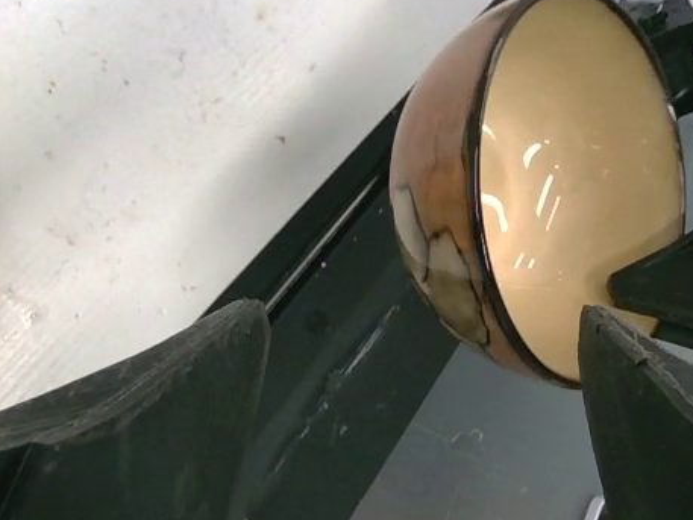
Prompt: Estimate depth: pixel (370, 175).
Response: 17.1 inches

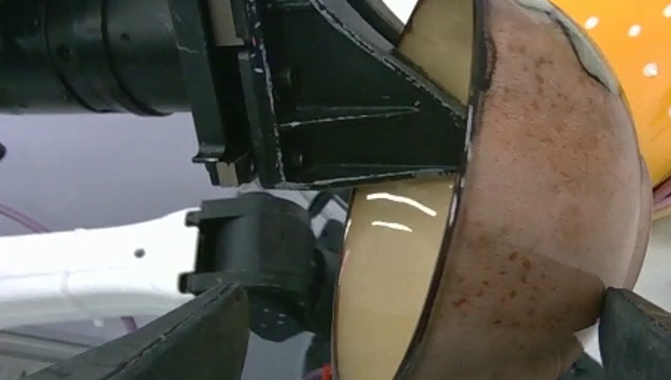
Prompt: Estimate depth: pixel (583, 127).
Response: 5.1 inches

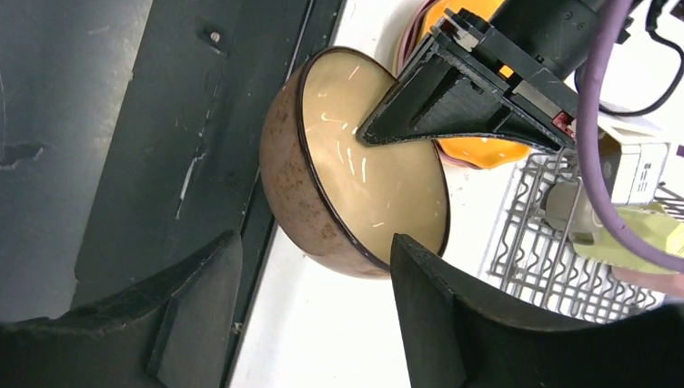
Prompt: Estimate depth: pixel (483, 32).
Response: 8.3 inches

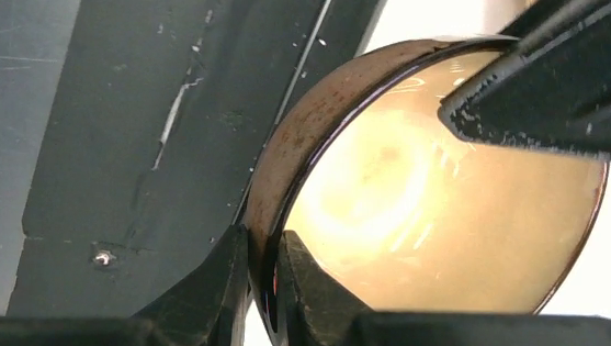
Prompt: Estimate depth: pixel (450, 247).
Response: 8.2 inches

